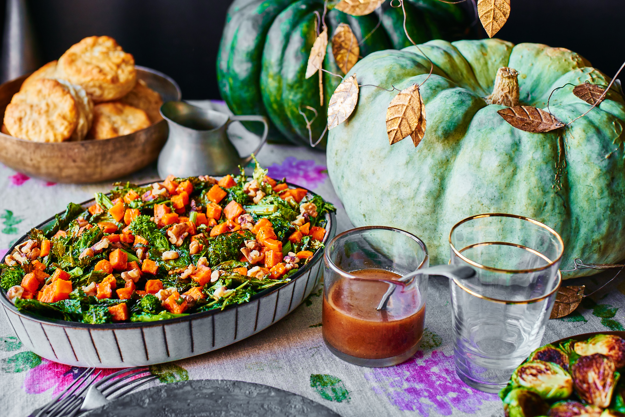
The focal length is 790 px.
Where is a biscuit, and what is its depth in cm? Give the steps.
Pixel: (99, 68)
Edges: (61, 55), (135, 81)
Size in the image = √((135 − 61)² + (81 − 55)²) = 78 px
True size ≈ 7.9 cm
Depth = focal length × true size ÷ size in the image = 790 × 7.9 ÷ 78 = 80.0 cm
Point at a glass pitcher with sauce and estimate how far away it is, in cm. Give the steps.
Pixel: (366, 291)
Edges: (370, 366), (377, 226)
Size in the image = √((377 − 370)² + (366 − 226)²) = 140 px
True size ≈ 9.5 cm
Depth = focal length × true size ÷ size in the image = 790 × 9.5 ÷ 140 = 53.6 cm
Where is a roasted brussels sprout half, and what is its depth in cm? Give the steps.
Pixel: (544, 379)
Edges: (514, 370), (572, 387)
Size in the image = √((572 − 514)² + (387 − 370)²) = 60 px
True size ≈ 3.5 cm
Depth = focal length × true size ÷ size in the image = 790 × 3.5 ÷ 60 = 46.1 cm
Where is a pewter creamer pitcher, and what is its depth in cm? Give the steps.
Pixel: (201, 141)
Edges: (167, 141), (264, 142)
Size in the image = √((264 − 167)² + (142 − 141)²) = 97 px
True size ≈ 9.5 cm
Depth = focal length × true size ÷ size in the image = 790 × 9.5 ÷ 97 = 77.4 cm
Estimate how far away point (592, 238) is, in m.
0.577
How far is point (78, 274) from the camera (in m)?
0.557
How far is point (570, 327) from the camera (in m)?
0.585
